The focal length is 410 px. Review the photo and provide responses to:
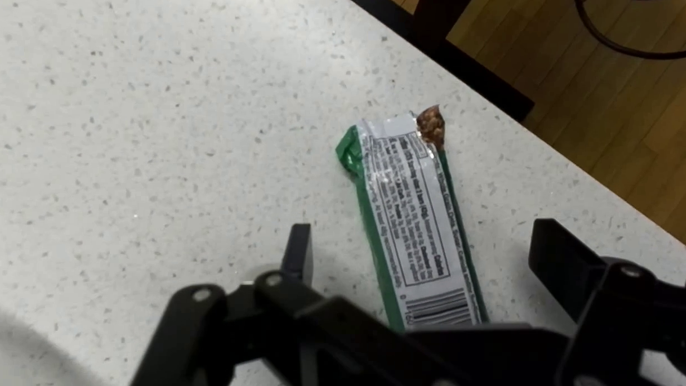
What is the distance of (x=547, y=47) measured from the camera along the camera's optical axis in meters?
1.03

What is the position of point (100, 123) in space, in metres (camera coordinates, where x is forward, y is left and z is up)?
(0.193, 0.114, 0.033)

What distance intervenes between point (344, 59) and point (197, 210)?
0.325 feet

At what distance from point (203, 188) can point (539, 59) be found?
42.04 inches

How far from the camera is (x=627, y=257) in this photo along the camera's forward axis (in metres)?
0.19

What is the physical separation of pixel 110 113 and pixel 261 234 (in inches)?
3.60

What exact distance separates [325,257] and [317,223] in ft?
0.06

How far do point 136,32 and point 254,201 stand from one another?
0.10 metres

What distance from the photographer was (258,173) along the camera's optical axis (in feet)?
0.63

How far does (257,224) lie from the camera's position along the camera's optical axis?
0.19 m

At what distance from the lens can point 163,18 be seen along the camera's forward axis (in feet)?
0.62

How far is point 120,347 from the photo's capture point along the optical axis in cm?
19.6

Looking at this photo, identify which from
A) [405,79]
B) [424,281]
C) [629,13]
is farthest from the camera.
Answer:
[629,13]

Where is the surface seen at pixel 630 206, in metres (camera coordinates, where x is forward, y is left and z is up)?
(0.189, -0.134, -0.007)

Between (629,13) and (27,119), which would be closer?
(27,119)

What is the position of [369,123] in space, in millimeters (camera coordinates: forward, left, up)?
(187, -12, 32)

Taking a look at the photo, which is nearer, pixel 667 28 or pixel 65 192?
pixel 65 192

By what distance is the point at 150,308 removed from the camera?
0.20 meters

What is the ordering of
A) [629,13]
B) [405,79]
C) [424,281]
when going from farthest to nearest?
[629,13] > [405,79] > [424,281]

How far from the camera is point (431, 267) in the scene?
167 millimetres

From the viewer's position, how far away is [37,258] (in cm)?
19.5

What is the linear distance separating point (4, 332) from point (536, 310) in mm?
255

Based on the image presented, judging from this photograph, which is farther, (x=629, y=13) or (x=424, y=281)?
(x=629, y=13)
